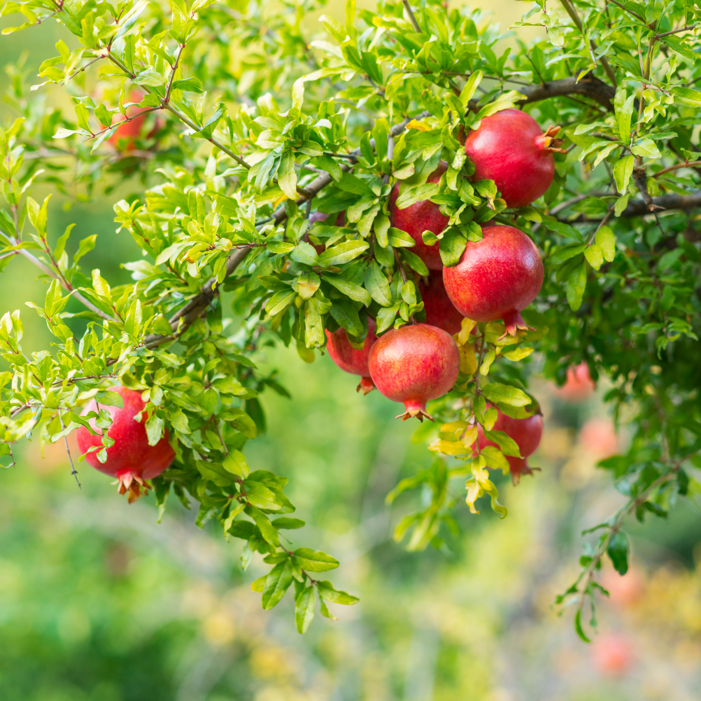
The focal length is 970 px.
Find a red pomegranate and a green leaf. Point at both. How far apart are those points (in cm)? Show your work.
Red pomegranate: pixel (126, 446), depth ≈ 85.9 cm
Green leaf: pixel (305, 608), depth ≈ 85.5 cm
Gap in the image plane ≈ 21.3 cm
Depth gap = 85.9 - 85.5 = 0.4 cm
Straight-line distance = sqrt(gap in the image plane^2 + depth gap^2) = sqrt(21.3^2 + 0.4^2) = 21.3 cm
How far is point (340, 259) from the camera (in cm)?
82.6
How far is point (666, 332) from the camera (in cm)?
97.9
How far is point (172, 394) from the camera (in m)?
0.829
